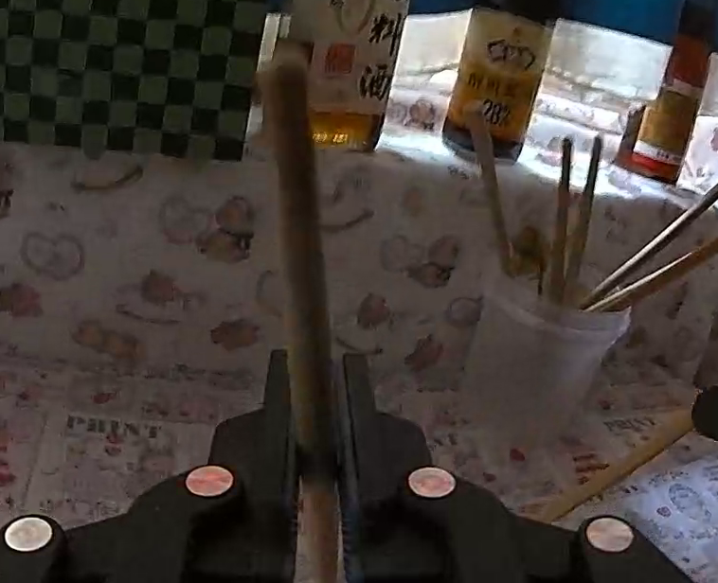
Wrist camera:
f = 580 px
(1) Please tell me whether the surface at column 0, row 390 or the surface at column 649, row 381 is farther from the camera.
[A] the surface at column 0, row 390
[B] the surface at column 649, row 381
Solution: B
(2) Depth reading at the surface at column 478, row 480?
[A] 31.8 cm
[B] 68.1 cm
Solution: A
(3) What is the distance between the surface at column 649, row 381 and the surface at column 445, row 68, measured point to point?
[A] 95.2 cm
[B] 31.3 cm
[C] 54.6 cm
Solution: B
(4) Relative to the camera, is the surface at column 38, row 303 nearer than the surface at column 469, row 538?
[A] No
[B] Yes
Solution: A
(5) need distance the surface at column 469, row 538 to the surface at column 478, row 480
[A] 26.9 cm
[B] 12.4 cm
[C] 58.4 cm
Solution: A
(6) Where along the depth axis is the surface at column 445, row 68, counting from the camera?
[A] 68.6 cm
[B] 121.7 cm
[C] 38.7 cm
Solution: C
